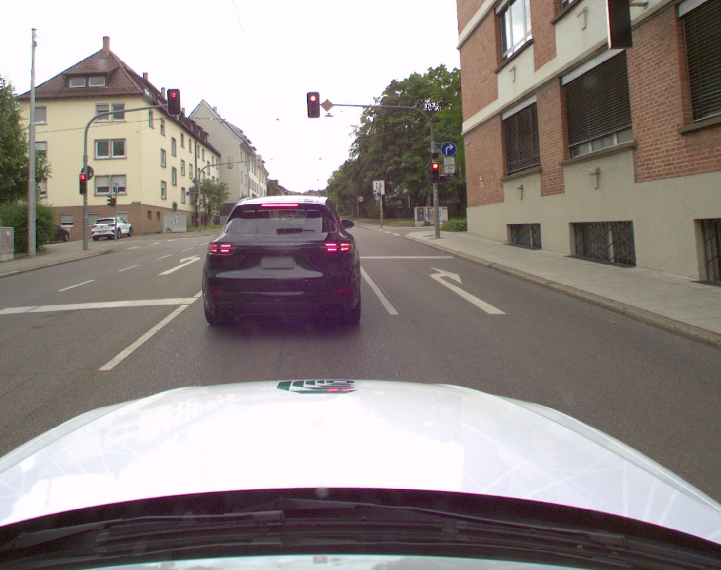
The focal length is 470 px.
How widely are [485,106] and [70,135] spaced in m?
32.8

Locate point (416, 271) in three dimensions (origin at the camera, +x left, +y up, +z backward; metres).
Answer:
(-1.22, 0.37, -11.13)

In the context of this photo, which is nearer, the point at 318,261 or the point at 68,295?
the point at 318,261

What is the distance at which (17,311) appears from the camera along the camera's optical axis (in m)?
7.26

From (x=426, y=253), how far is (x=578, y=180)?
4925mm

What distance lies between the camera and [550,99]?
12.7m

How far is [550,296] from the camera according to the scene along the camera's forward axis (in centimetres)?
832

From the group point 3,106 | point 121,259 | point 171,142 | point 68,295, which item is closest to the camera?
point 68,295

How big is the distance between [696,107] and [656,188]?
5.16 feet

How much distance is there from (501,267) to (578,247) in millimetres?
2658

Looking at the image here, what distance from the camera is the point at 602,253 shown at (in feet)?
37.5

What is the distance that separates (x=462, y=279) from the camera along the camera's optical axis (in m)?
10.0

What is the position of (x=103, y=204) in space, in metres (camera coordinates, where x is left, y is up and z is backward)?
(20.37, 6.11, -34.89)

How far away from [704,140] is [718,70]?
111cm

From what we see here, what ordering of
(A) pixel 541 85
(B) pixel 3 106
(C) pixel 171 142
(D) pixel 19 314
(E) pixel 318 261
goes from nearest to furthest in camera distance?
(E) pixel 318 261
(D) pixel 19 314
(A) pixel 541 85
(B) pixel 3 106
(C) pixel 171 142

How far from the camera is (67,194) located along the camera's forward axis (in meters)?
34.5

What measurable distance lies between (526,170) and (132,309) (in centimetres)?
1190

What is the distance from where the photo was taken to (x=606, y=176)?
10.8 m

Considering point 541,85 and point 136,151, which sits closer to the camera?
point 541,85

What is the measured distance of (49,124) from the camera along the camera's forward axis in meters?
33.7

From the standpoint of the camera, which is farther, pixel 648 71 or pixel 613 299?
pixel 648 71

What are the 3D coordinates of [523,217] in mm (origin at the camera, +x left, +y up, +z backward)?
(-4900, 2123, -15001)

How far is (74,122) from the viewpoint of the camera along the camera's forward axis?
33.9 metres
